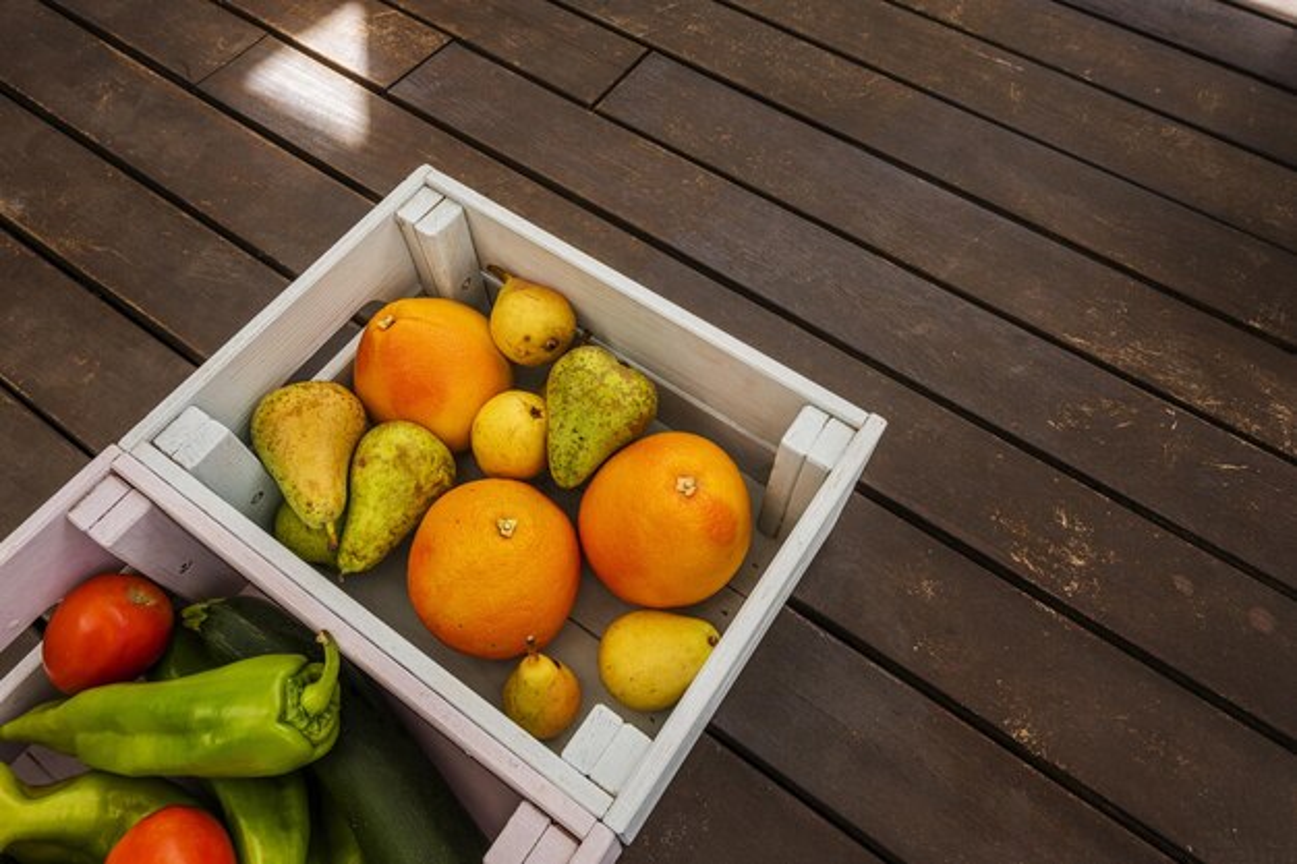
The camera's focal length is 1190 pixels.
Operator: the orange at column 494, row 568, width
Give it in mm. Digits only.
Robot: 103
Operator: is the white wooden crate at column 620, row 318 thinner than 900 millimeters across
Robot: Yes
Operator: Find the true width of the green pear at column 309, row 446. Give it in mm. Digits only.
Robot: 66
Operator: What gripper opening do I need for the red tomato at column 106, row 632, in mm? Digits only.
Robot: 82
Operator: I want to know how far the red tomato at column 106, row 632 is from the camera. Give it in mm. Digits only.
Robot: 681
